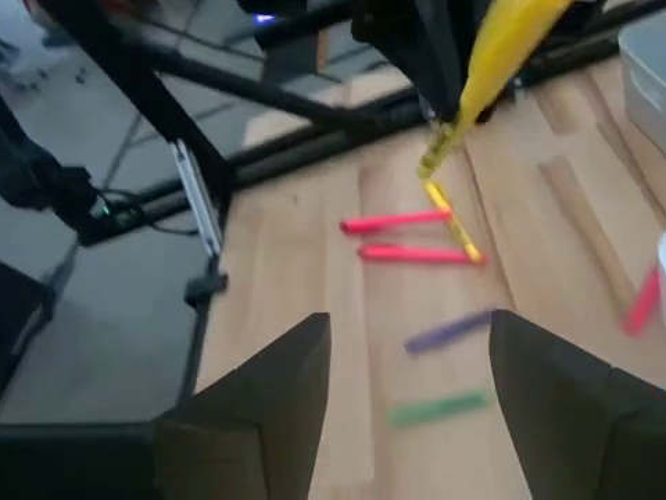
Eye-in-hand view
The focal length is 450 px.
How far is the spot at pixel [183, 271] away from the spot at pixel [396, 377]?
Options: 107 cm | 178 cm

178 cm

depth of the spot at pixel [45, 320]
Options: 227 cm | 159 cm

227 cm

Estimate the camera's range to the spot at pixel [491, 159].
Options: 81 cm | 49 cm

49 cm

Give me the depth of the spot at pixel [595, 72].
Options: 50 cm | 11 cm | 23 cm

50 cm

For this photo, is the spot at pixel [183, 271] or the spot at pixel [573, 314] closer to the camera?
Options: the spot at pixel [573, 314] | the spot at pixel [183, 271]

the spot at pixel [573, 314]

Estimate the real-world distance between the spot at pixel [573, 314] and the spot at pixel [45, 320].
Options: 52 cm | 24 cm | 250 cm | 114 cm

250 cm

